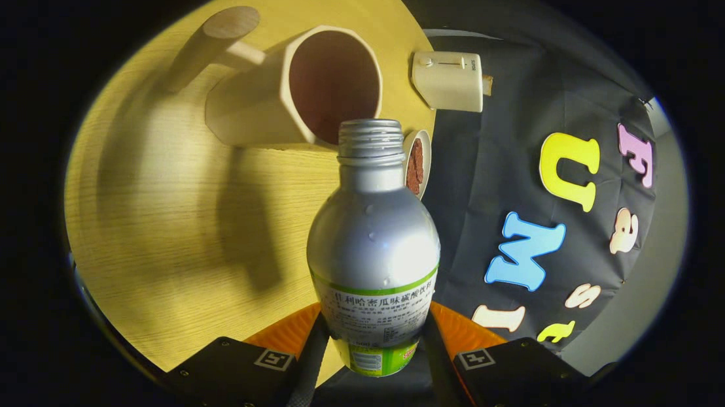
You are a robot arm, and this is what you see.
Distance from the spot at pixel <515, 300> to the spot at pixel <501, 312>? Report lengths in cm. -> 8.7
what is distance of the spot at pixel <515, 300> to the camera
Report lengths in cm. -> 63.1
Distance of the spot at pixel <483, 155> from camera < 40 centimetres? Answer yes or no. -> No.
